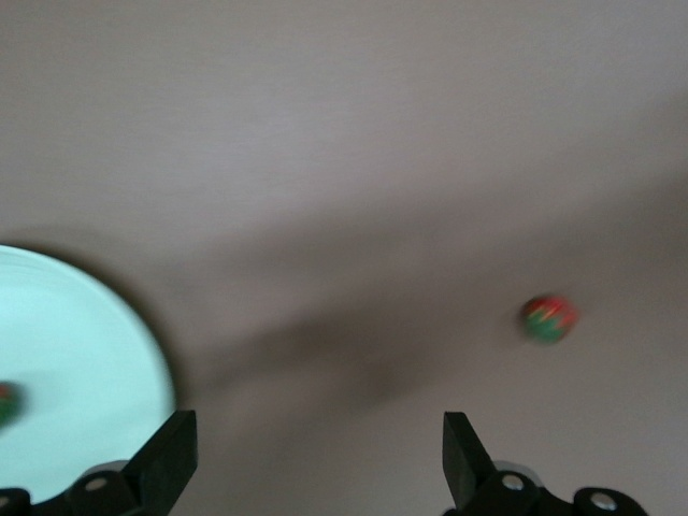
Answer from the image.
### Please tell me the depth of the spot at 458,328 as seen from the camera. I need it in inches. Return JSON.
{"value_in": 11.6}

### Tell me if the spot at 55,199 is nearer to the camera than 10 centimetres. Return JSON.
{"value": false}

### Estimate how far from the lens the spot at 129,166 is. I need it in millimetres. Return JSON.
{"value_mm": 252}

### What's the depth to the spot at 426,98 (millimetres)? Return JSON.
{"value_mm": 266}

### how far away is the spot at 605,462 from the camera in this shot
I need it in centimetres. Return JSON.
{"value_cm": 32.8}

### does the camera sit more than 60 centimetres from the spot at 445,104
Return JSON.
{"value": false}

